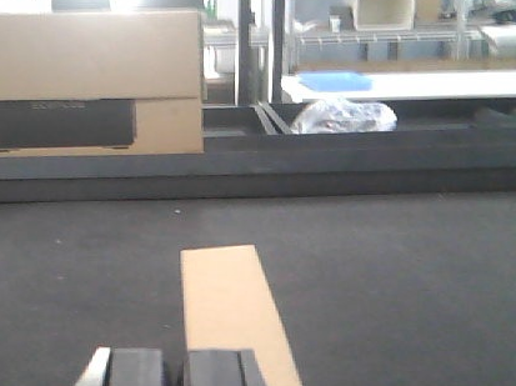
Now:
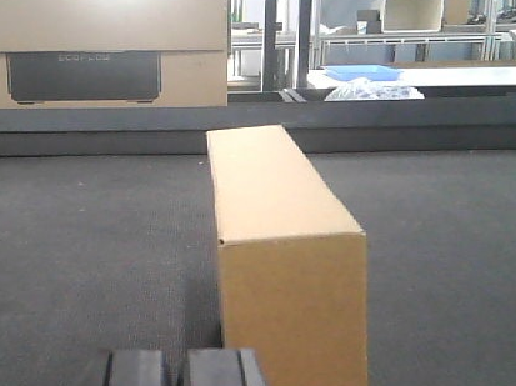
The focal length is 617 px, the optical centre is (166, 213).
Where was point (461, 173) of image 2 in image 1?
[430, 223]
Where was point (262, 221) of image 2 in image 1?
out of view
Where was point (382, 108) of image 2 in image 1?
[355, 149]
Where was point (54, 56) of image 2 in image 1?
[29, 104]
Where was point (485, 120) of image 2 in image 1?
[453, 164]
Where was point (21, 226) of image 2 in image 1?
[0, 300]
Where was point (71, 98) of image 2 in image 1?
[47, 144]
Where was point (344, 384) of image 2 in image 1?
out of view
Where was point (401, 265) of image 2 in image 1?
[373, 348]
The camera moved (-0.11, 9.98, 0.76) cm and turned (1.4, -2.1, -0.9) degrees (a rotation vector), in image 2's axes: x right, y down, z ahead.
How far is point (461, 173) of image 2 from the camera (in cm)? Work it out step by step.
In image 1: (430, 223)
Lens distortion: small
Without the rotation = (430, 223) rotated by (-1.4, 2.1, 0.9) degrees = (457, 243)
Disparity in y = 243 - 173 = 70 px
Pixels from centre = 243 - 213 = 30 px
Depth = (focal length * move down - pixels from centre * move ahead) / disparity = (617 * 9.98 - 30 * 0.76) / 70 = (6157.66 - 22.8) / 70 = 6134.86 / 70 = 87.6 cm
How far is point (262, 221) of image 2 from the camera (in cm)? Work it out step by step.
In image 1: out of view, so can't triangulate
Estimated depth: about 24.3 cm
